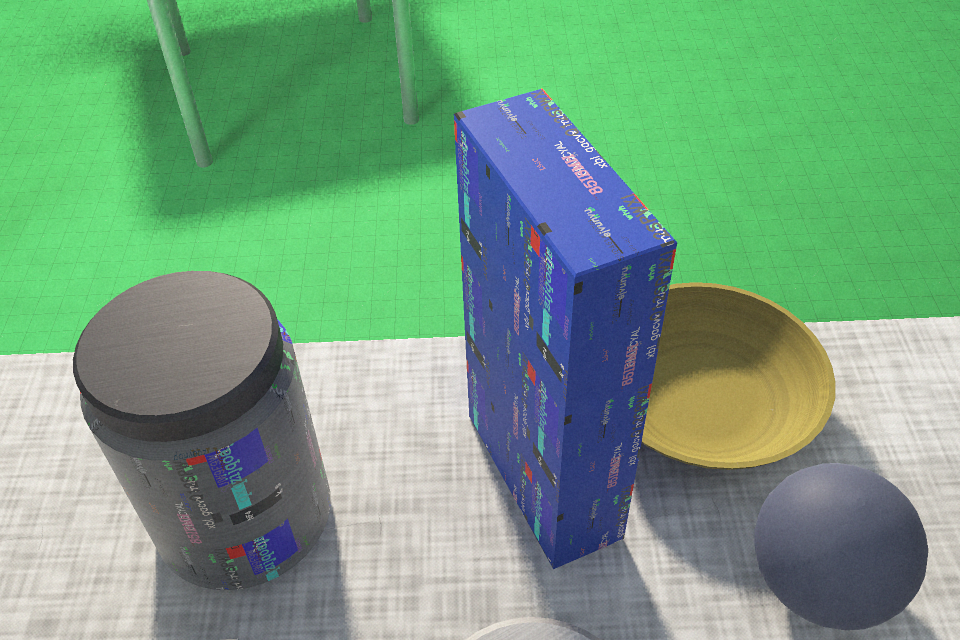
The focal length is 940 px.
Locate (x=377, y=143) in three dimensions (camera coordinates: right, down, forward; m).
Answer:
(-0.185, -0.319, 1.701)

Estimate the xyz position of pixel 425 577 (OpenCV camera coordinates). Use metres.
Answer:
(-0.024, 0.114, 0.419)

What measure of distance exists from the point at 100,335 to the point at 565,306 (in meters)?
0.176

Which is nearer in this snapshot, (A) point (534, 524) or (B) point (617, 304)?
(B) point (617, 304)

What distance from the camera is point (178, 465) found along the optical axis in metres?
0.339

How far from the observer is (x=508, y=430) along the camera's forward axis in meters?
0.414

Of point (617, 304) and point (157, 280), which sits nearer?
point (617, 304)

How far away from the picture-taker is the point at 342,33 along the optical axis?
1957 mm

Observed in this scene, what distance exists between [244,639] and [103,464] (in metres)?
0.123

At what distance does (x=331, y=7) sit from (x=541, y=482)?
6.003 ft

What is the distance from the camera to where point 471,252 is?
37.8 centimetres

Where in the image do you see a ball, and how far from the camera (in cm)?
(841, 546), 35.7 cm

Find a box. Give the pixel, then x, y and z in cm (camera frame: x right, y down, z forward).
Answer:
[557,317], at (2.5, -0.1, 30.9)

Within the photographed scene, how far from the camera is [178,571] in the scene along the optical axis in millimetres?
410

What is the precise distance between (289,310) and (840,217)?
2.945 ft

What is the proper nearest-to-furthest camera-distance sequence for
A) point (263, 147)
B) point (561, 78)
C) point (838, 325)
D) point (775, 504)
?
point (775, 504) < point (838, 325) < point (263, 147) < point (561, 78)

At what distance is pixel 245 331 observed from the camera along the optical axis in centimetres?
35.1

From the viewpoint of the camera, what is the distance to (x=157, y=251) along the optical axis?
1522 millimetres

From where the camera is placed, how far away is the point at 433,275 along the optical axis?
1470mm
